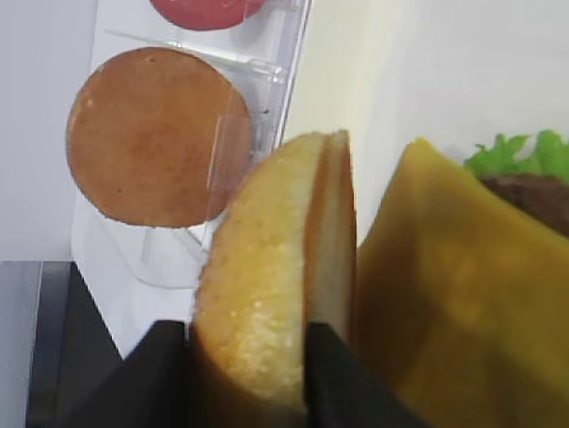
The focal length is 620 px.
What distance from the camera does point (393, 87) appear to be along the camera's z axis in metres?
0.25

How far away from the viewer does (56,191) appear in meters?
0.77

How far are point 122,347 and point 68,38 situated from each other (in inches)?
14.72

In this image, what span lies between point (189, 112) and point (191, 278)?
143 millimetres

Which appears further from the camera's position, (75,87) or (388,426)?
(75,87)

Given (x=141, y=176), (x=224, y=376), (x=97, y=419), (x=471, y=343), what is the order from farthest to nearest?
1. (x=141, y=176)
2. (x=471, y=343)
3. (x=224, y=376)
4. (x=97, y=419)

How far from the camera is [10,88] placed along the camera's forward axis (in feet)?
2.31

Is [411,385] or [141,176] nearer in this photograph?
[411,385]

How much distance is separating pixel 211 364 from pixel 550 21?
148 mm

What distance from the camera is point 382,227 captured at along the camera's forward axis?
0.18m

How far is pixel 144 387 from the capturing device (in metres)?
0.09

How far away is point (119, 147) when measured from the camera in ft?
1.02

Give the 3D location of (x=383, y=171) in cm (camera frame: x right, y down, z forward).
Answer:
(4.0, -1.7, 25.2)

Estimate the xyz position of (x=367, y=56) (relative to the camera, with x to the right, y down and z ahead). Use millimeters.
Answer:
(34, -65, 263)

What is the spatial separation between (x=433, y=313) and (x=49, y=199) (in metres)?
0.69

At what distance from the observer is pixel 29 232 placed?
30.24 inches

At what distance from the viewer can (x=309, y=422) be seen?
4.04 inches

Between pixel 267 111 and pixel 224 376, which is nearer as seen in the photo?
pixel 224 376

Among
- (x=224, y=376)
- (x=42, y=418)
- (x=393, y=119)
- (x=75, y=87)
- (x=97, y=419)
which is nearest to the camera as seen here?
(x=97, y=419)

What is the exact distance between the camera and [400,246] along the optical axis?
17.3 centimetres

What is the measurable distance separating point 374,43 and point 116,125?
13.3 cm

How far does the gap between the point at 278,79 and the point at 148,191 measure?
0.297 feet

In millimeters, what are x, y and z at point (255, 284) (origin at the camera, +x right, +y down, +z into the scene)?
(-5, 12, 105)
